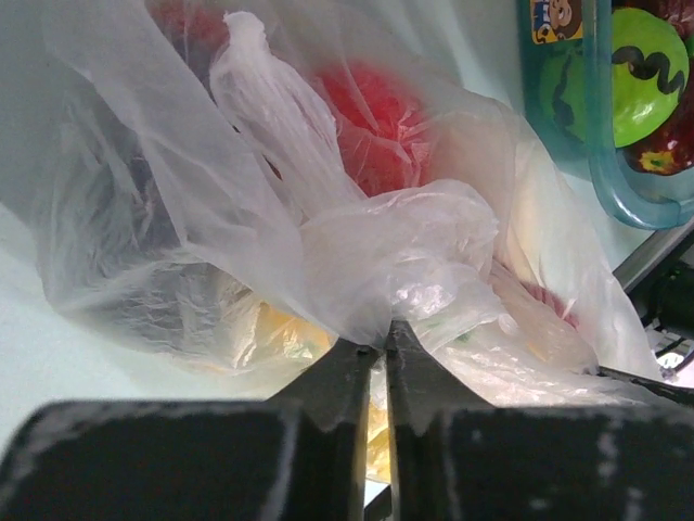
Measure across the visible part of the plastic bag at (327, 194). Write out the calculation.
True size ≈ 24.6 cm
Edge pixels: (55, 172), (583, 216)
Size in pixels = √((583 - 55)² + (216 - 172)²) = 530 px
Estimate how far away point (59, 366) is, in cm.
22.3
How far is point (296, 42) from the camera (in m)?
0.228
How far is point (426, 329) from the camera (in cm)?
14.3
